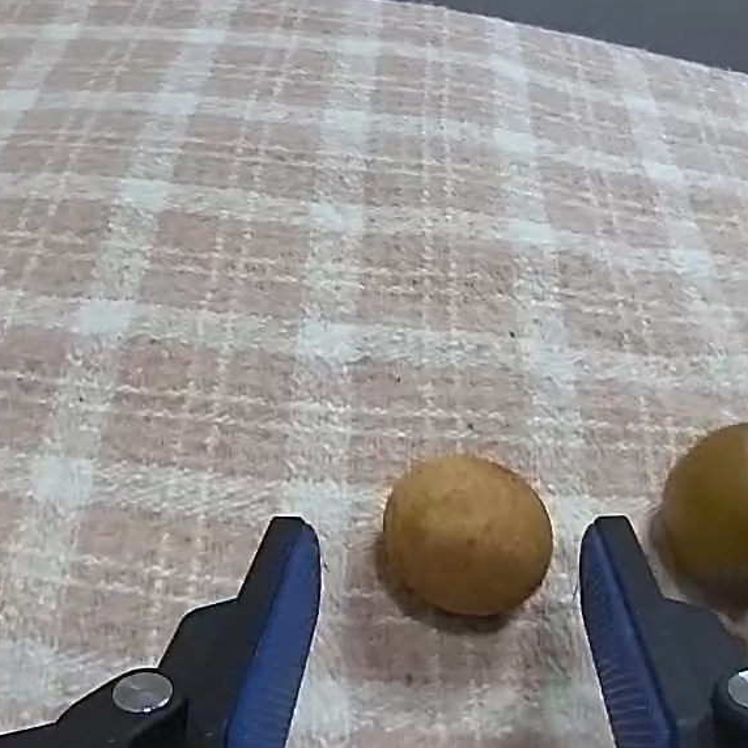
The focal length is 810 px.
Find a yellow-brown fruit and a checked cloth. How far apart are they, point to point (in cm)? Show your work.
Yellow-brown fruit: pixel (468, 534), depth ≈ 12.8 cm
Checked cloth: pixel (11, 276), depth ≈ 16.0 cm
Gap in the image plane ≈ 11.0 cm
Depth gap = 16.0 − 12.8 = 3.2 cm
Total distance = √(gap in the image plane² + depth gap²) = √(11.0² + 3.2²) = 11.5 cm
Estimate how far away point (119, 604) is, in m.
0.123
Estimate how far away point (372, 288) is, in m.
0.183
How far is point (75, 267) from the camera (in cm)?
16.6
